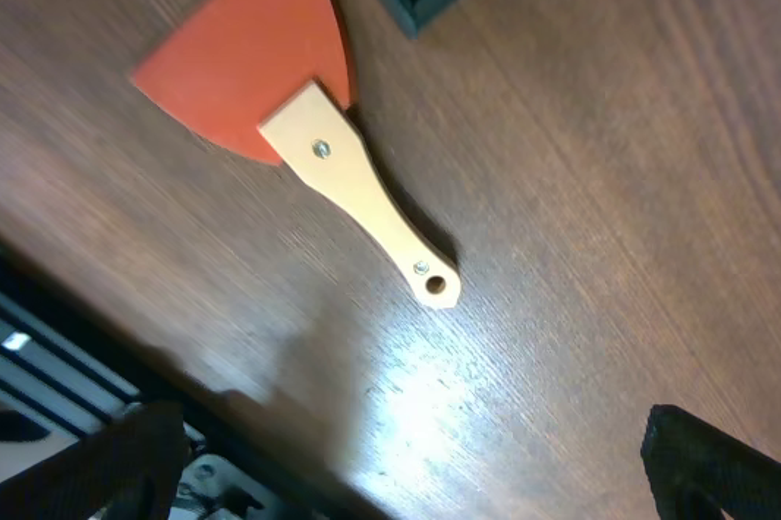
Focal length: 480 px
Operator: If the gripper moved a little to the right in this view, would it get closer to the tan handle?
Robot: No.
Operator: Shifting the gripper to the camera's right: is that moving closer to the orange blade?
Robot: No.
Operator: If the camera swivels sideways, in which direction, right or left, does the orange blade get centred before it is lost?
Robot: Left.
